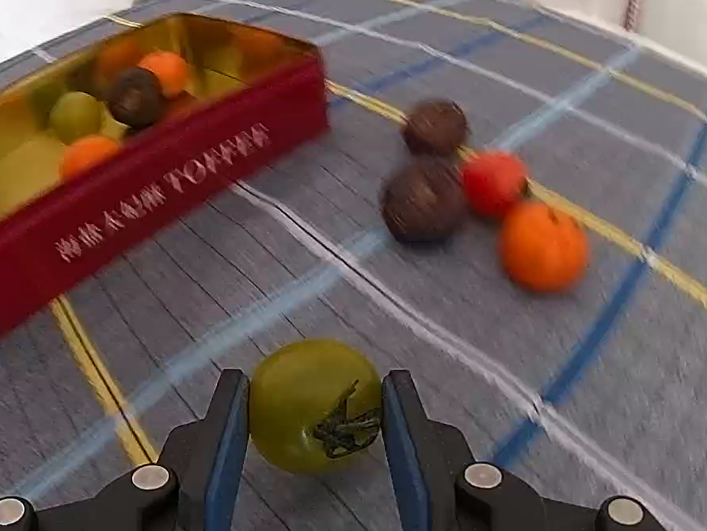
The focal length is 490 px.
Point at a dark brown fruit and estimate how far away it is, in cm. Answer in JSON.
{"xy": [420, 202], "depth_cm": 20.0}
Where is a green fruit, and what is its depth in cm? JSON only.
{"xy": [315, 402], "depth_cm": 11.0}
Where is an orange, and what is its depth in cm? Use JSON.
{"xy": [544, 248], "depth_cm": 17.4}
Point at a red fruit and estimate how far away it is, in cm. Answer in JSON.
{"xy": [496, 177], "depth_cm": 20.5}
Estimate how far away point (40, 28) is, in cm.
135.8
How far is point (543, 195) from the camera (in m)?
0.231
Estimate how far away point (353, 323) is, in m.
0.184
